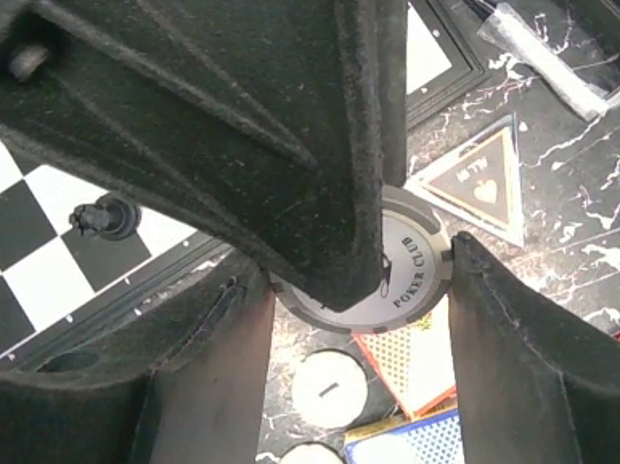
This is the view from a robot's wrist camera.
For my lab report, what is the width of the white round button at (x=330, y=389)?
38 millimetres.
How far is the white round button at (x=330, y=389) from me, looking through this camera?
326 millimetres.
